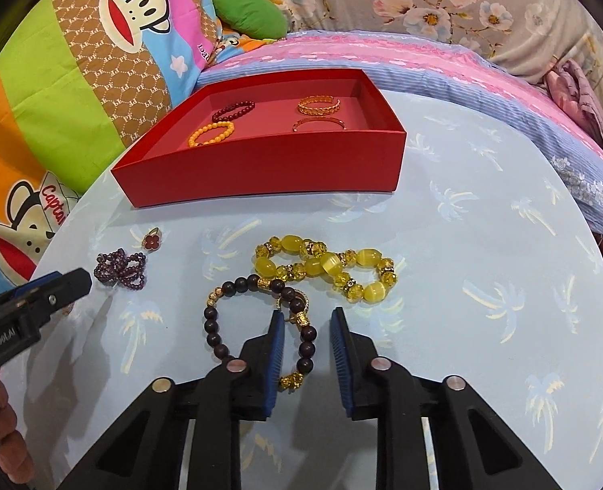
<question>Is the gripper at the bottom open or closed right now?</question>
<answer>It's open.</answer>
<question>Distance between the red box at (267, 168) and the blue table at (488, 228) please
Measure in cm. Reply in plain English.</question>
<answer>Best guess: 16.9 cm.</answer>
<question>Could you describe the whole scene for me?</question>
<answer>Several pieces of beaded jewelry, including dark and yellow ones, lie on a pale blue surface with a palm tree pattern. Behind them is an open red box with more bracelets and bangles inside, and colorful patterned fabrics fill the background. A black gripper reaches in from the bottom, and part of another dark device and some fingertips show at the left edge.</answer>
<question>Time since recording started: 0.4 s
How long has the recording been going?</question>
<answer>The recording has been going for 0.4 seconds.</answer>
<question>Depth to the blue table at (488, 228), please. Measure in cm. Reply in plain English.</question>
<answer>It's 14.9 cm away.</answer>
<question>Let me know the depth of the gold spacers at (291, 381). Measure in cm. Reply in plain English.</question>
<answer>The gold spacers at (291, 381) sit about 10.4 cm away.</answer>
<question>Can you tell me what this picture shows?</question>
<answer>A black gripper reaches toward beaded bracelets on a light blue tabletop, with an open red box holding more jewelry behind them.</answer>
<question>Which one is farther, camera-wise: the spot at (154, 101) or the red box at (267, 168)? Reply in plain English.</question>
<answer>The spot at (154, 101) is further.</answer>
